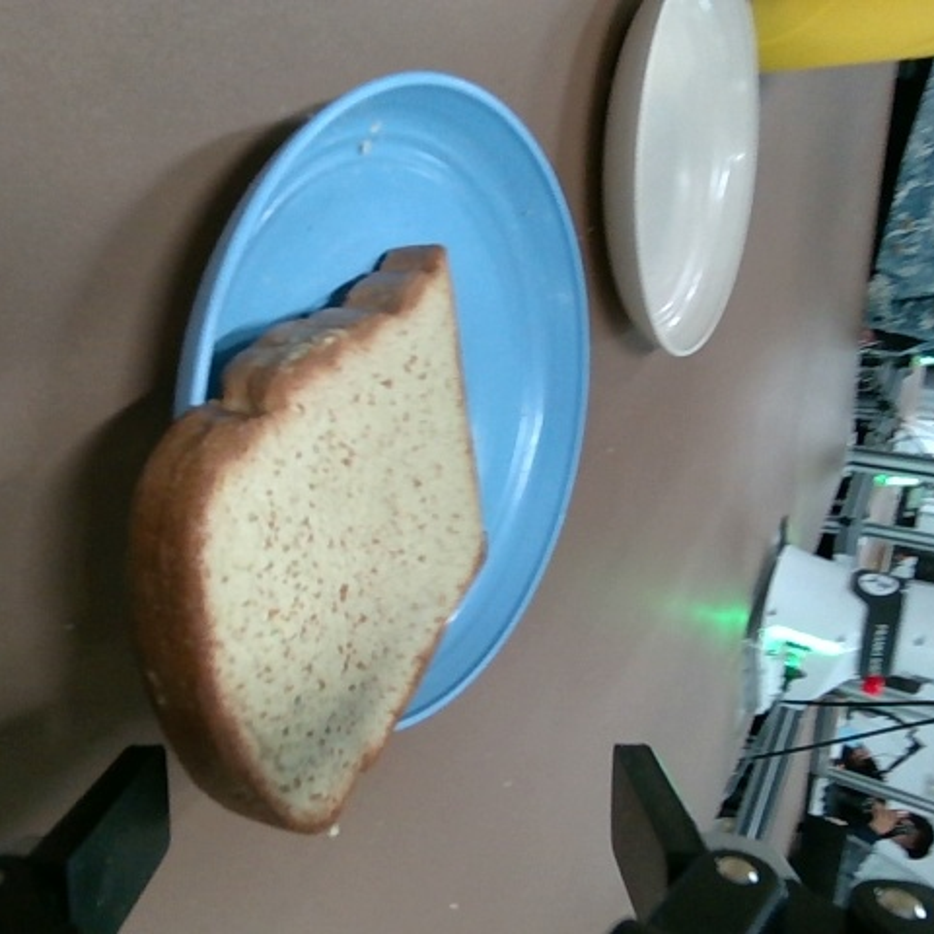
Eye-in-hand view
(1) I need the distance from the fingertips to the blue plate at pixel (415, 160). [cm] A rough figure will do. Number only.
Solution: 18
